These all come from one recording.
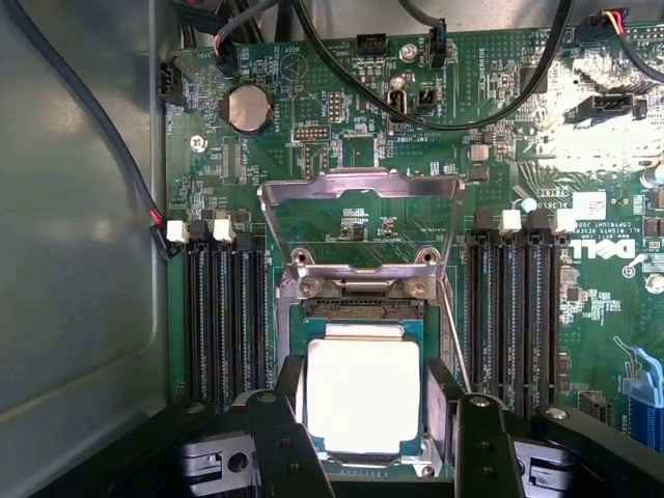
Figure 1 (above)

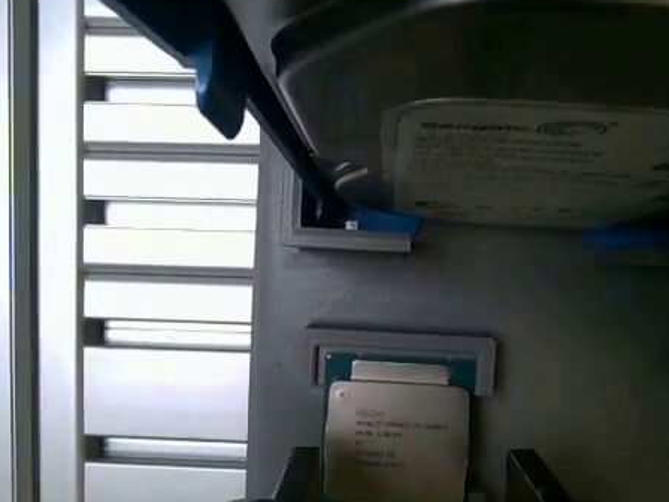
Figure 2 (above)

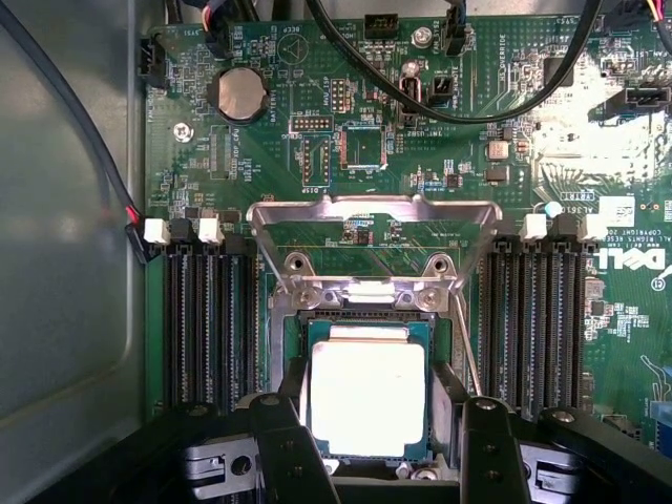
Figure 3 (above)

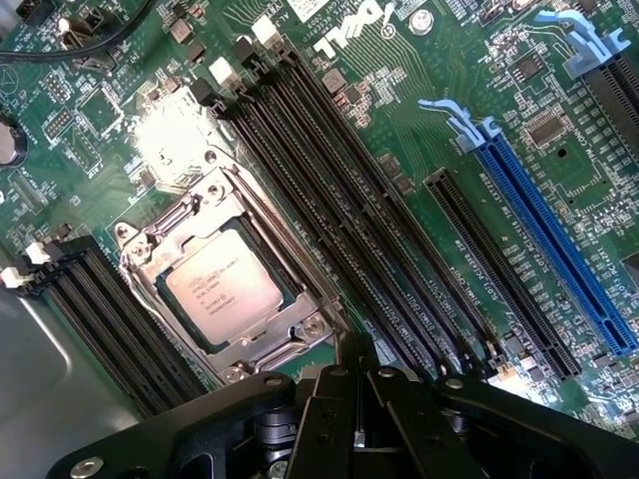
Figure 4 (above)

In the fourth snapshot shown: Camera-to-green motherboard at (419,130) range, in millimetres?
I'd estimate 143 mm.
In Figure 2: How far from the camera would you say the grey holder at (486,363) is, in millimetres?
I'd estimate 169 mm.
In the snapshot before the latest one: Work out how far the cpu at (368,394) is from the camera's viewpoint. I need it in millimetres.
147 mm or so.
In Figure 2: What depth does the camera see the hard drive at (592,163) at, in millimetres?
Roughly 85 mm.
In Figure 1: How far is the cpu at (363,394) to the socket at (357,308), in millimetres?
Somewhere around 43 mm.
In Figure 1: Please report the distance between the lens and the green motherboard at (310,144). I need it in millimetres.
Depth: 181 mm.
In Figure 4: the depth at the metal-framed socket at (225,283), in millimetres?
Maybe 164 mm.
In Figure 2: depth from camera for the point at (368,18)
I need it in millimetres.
The depth is 47 mm.
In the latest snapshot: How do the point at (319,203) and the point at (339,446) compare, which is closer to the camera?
It looks like the point at (339,446) is nearer.
